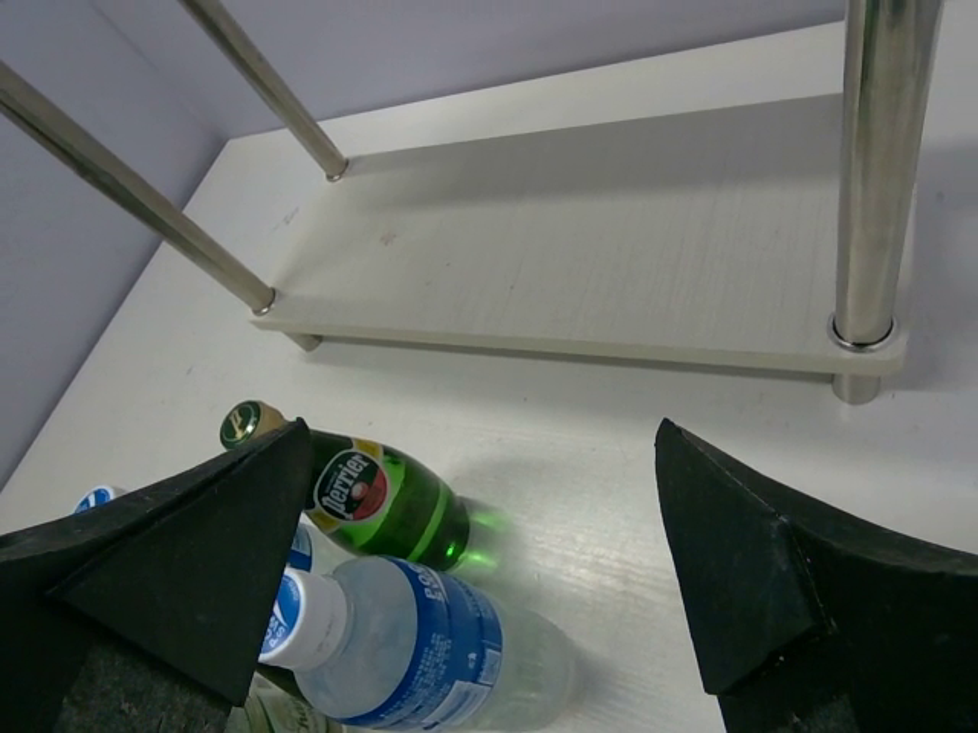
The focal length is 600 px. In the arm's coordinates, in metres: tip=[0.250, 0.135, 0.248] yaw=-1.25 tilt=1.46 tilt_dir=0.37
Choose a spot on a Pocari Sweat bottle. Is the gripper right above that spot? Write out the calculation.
Pocari Sweat bottle: at (391, 645)
Where the gripper would land: (684, 612)
Offset right in the picture ≈ -0.072 m
Offset up in the picture ≈ -0.034 m
Picture right, in the arm's axes = (cos(yaw), sin(yaw)) = (cos(-1.25), sin(-1.25)) = (0.315, -0.949)
Picture up, in the arm's axes = (-sin(yaw), cos(yaw)) = (0.949, 0.315)
Move = offset right × picture right + offset up × picture up = -0.072 × (0.315, -0.949) + (-0.034) × (0.949, 0.315) = (-0.055, 0.058) m
Target = tip + move = (0.250, 0.135) + (-0.055, 0.058) = (0.195, 0.193) m
Length of the move = √((-0.055)² + 0.058²) = 0.080 m
Lined up (within 0.02 m)? 0.080 ≥ 0.02, so no
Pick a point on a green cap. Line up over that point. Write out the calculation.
Green cap: at (252, 419)
Where the gripper would land: (684, 612)
Offset right in the picture ≈ -0.150 m
Offset up in the picture ≈ 0.063 m
Picture right, in the arm's axes = (cos(yaw), sin(yaw)) = (cos(-1.25), sin(-1.25)) = (0.315, -0.949)
Picture up, in the arm's axes = (-sin(yaw), cos(yaw)) = (0.949, 0.315)
Move = offset right × picture right + offset up × picture up = -0.150 × (0.315, -0.949) + 0.063 × (0.949, 0.315) = (0.013, 0.162) m
Target = tip + move = (0.250, 0.135) + (0.013, 0.162) = (0.263, 0.297) m
Length of the move = √(0.013² + 0.162²) = 0.163 m
Lined up to begin with (within 0.02 m)? 0.163 ≥ 0.02, so no
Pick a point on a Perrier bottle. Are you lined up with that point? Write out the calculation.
Perrier bottle: at (375, 500)
Where the gripper would land: (684, 612)
Offset right in the picture ≈ -0.136 m
Offset up in the picture ≈ 0.050 m
Picture right, in the arm's axes = (cos(yaw), sin(yaw)) = (cos(-1.25), sin(-1.25)) = (0.315, -0.949)
Picture up, in the arm's axes = (-sin(yaw), cos(yaw)) = (0.949, 0.315)
Move = offset right × picture right + offset up × picture up = -0.136 × (0.315, -0.949) + 0.050 × (0.949, 0.315) = (0.005, 0.145) m
Target = tip + move = (0.250, 0.135) + (0.005, 0.145) = (0.255, 0.280) m
Length of the move = √(0.005² + 0.145²) = 0.145 m
Lined up (within 0.02 m)? 0.145 ≥ 0.02, so no
